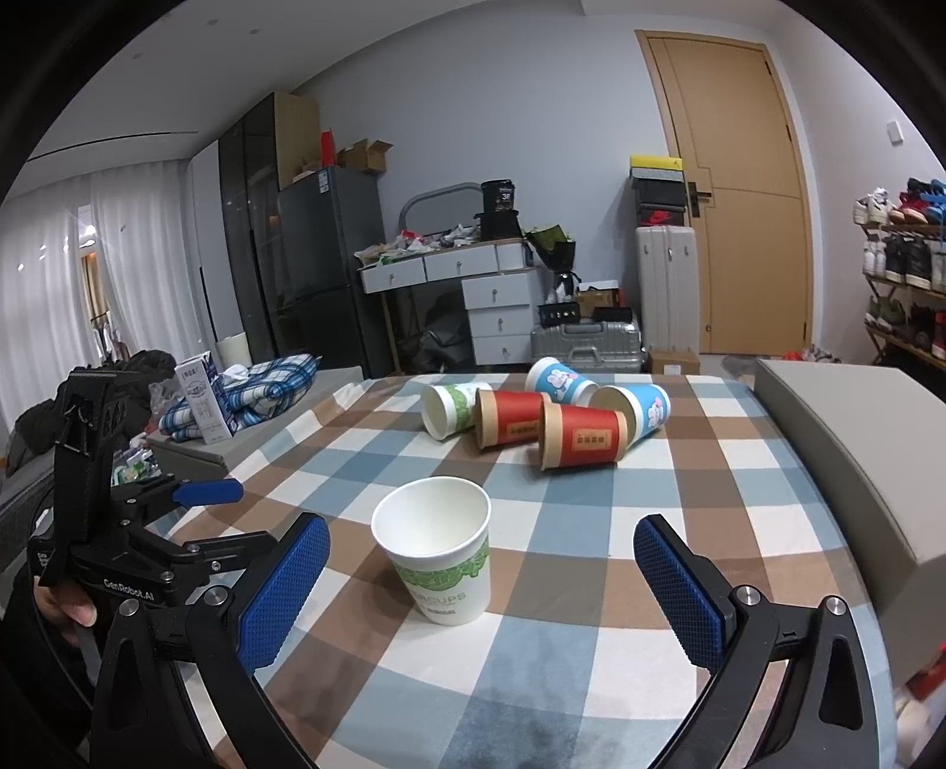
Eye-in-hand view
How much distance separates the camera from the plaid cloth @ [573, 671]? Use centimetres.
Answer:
16.5 centimetres
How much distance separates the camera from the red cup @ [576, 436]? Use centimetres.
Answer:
32.7 centimetres
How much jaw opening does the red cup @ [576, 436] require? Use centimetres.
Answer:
5.4 centimetres
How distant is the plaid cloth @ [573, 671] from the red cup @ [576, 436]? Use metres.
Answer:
0.207 metres
